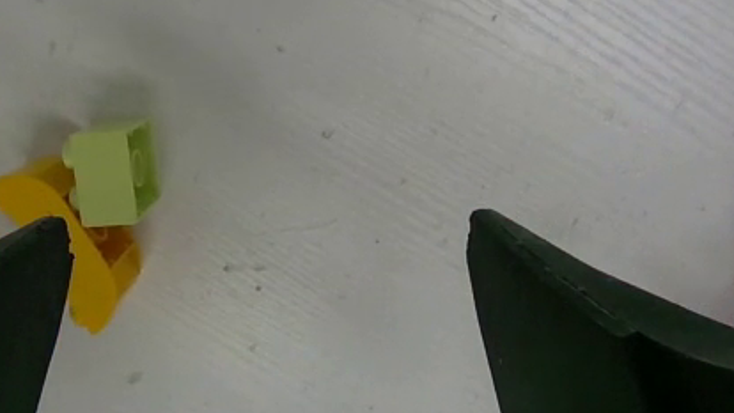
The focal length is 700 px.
fingertip-to-small pale yellow-green brick at pixel (109, 158) lateral offset	Left 54 mm
approach-axis distance from the fingertips to the small pale yellow-green brick at pixel (109, 158)	61 mm
